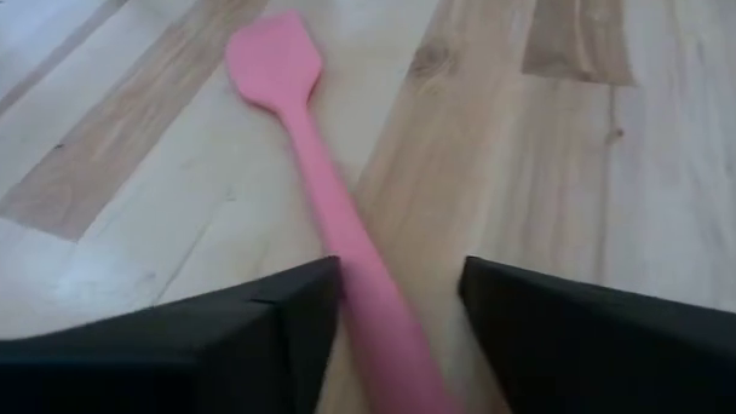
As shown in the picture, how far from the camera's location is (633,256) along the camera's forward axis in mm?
82

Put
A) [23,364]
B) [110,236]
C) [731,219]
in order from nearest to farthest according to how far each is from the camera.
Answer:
[23,364] < [731,219] < [110,236]

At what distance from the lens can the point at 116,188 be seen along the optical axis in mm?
118

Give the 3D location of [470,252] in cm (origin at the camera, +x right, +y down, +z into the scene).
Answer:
(2.3, 1.0, 8.7)

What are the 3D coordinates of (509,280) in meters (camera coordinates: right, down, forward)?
(0.026, 0.014, 0.073)

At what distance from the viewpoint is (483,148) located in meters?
0.100

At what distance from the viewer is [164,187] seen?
114 mm

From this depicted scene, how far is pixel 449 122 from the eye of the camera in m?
0.106

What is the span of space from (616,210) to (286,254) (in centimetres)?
7.8

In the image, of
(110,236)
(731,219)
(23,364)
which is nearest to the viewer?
(23,364)

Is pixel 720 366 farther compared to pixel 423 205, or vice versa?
pixel 423 205

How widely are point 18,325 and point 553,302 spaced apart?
0.130m

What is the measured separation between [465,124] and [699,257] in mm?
59

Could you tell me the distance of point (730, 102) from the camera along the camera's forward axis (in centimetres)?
9.5

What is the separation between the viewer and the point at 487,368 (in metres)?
0.080

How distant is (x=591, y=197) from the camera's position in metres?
0.090

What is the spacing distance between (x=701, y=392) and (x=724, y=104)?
8.6cm

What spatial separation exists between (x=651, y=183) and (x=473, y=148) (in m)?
0.040

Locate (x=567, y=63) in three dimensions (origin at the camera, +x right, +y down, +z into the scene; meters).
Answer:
(0.055, -0.040, 0.109)

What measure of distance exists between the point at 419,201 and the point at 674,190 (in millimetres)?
57

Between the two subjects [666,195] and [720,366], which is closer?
[720,366]

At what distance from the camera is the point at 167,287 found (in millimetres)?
101

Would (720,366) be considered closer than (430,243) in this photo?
Yes
